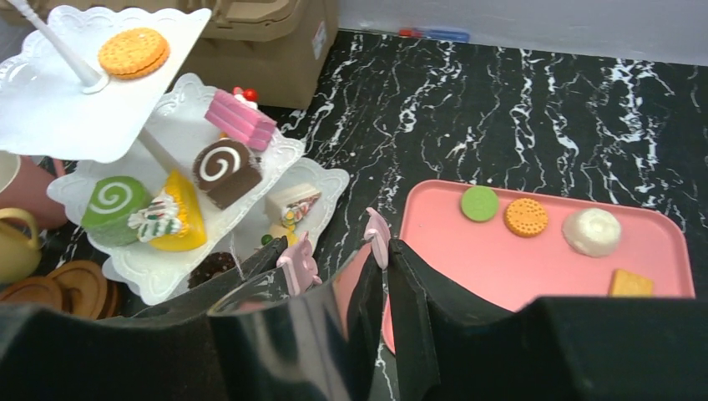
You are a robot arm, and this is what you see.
Question: Is the gripper's horizontal pixel coordinate smaller or larger than the green swirled pastry's, when x is measured from the left edge of the camera image?
[1] larger
[2] smaller
Answer: 1

Question: To slide the swirl cake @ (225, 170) away from the centre of the photo, which side of it should I push, left or right?
[1] right
[2] left
Answer: 1

Question: Of the orange biscuit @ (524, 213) or the green swirled pastry, which one would someone be wrong to call the one on the right in this photo?
[1] the orange biscuit
[2] the green swirled pastry
Answer: 2

Question: Scanning the photo from left to right, which object comes up first: the swirl cake or the orange biscuit?
[1] the swirl cake
[2] the orange biscuit
Answer: 1

